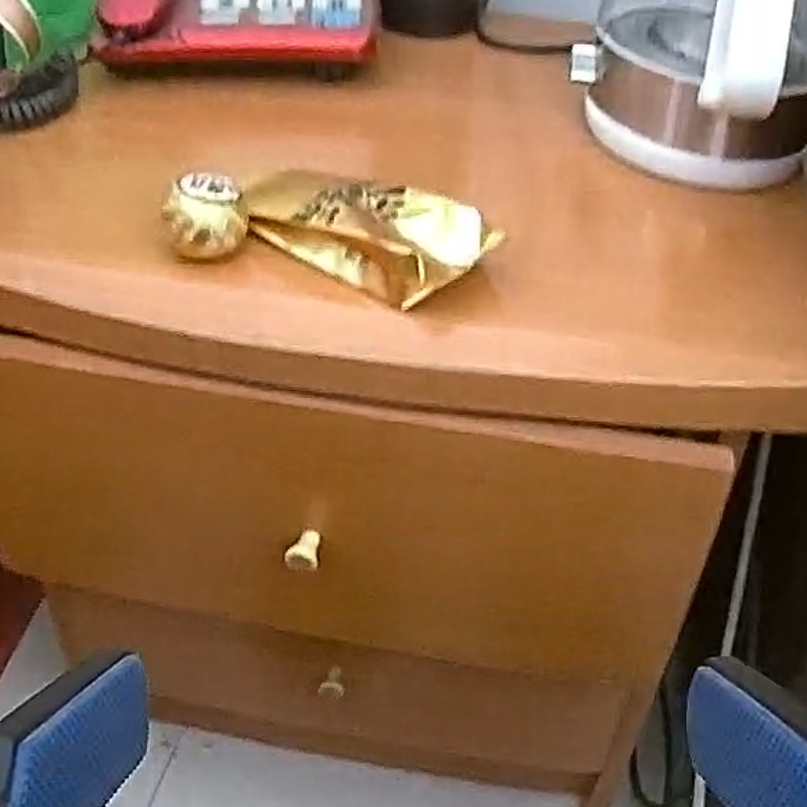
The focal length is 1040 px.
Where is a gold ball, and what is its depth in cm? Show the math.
Pixel: (205, 212)
Opposite edges: (196, 172), (213, 262)
Size in the image = sqrt((213 - 196)^2 + (262 - 172)^2) = 92 px
Physical size ≈ 3.9 cm
Distance from the camera = focal length * physical size / size in the image = 1040 * 3.9 / 92 = 44.1 cm
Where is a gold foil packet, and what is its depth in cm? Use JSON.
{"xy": [377, 236], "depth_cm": 42.3}
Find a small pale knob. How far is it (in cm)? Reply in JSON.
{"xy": [302, 547], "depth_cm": 46.8}
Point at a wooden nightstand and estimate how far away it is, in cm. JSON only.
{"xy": [551, 333], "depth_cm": 41.9}
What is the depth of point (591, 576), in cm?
46.5
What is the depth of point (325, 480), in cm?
45.2
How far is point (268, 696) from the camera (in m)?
0.655
